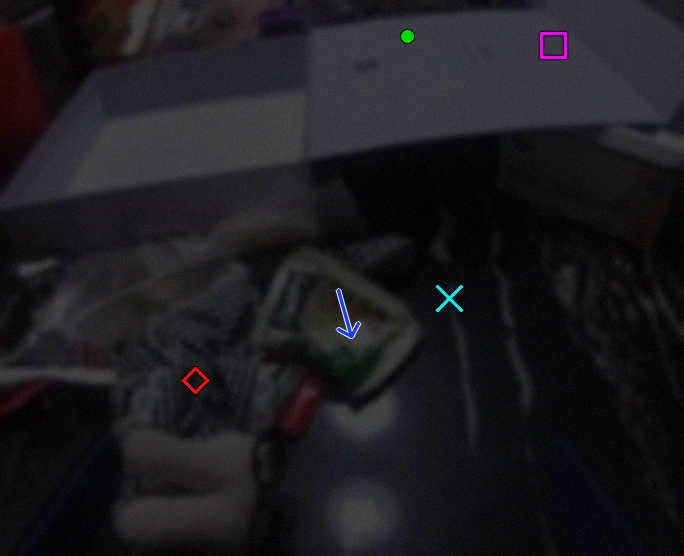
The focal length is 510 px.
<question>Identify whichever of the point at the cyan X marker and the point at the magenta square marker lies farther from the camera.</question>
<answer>The point at the magenta square marker.</answer>
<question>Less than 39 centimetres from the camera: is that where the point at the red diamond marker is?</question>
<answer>Yes.</answer>
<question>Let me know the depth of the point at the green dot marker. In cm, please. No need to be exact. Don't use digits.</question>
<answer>Thirty-eight centimetres.</answer>
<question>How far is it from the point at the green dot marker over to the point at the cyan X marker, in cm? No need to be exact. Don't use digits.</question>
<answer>Twenty-three centimetres.</answer>
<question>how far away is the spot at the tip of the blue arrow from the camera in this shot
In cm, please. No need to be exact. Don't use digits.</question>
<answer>Twenty-five centimetres.</answer>
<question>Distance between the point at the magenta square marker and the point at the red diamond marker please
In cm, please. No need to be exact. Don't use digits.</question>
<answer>Thirty-five centimetres.</answer>
